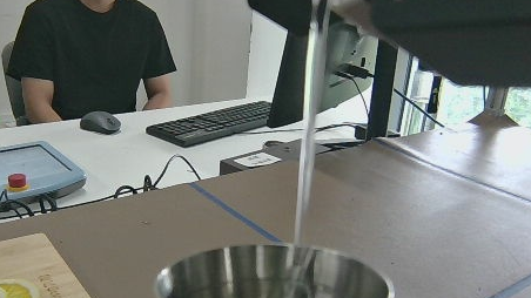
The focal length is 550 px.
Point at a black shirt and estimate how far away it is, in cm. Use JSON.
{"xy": [98, 55], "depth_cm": 169.7}
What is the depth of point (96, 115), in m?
1.321
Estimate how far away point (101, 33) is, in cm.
169.7
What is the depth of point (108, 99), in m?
1.755
